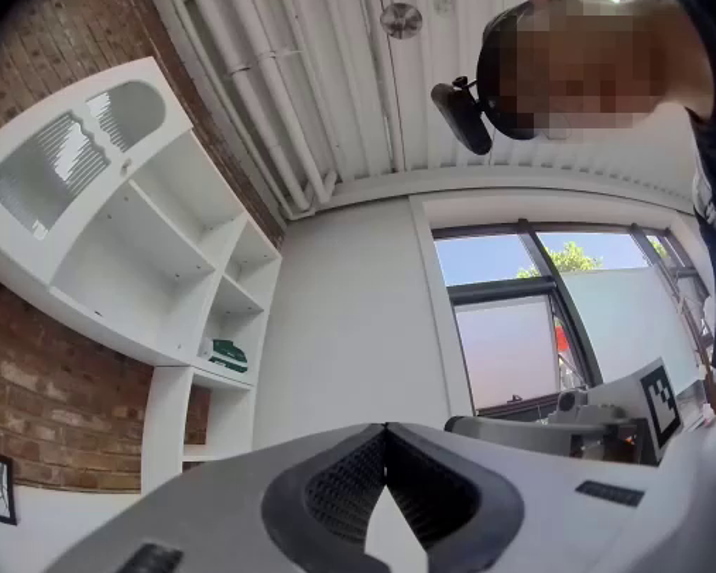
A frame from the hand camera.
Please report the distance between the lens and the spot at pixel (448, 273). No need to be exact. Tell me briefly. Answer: The camera is 1.7 m from the spot at pixel (448, 273).
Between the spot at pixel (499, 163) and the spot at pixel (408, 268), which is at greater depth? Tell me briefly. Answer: The spot at pixel (499, 163) lies farther out.
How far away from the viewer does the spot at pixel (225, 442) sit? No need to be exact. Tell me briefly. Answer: It's roughly 0.6 m from the lens.
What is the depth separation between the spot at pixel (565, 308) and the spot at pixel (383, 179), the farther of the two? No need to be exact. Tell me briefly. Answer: Roughly 0.7 m.
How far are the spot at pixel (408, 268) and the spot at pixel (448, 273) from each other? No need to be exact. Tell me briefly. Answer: About 0.6 m, straight-line.
